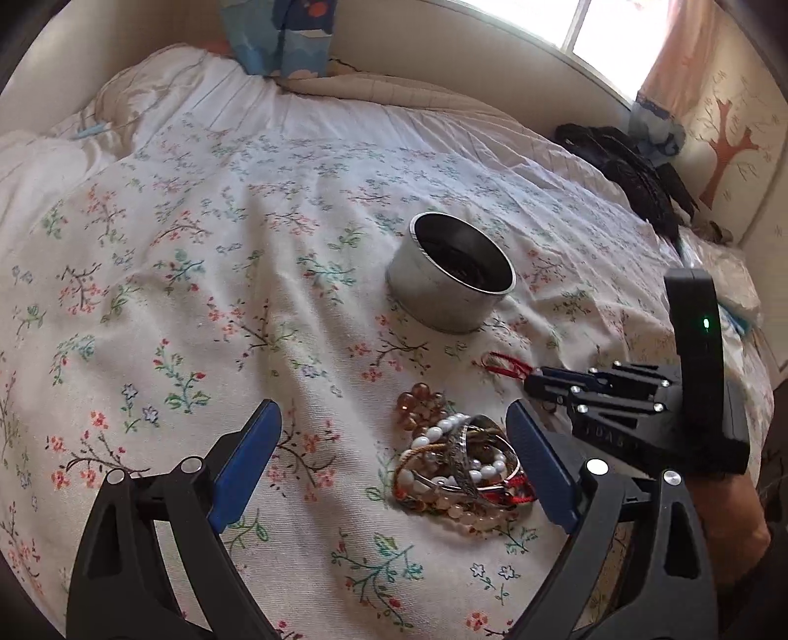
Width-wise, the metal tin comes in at 0.086 m.
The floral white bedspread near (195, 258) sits 0.197 m from the camera.
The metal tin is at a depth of 0.211 m.
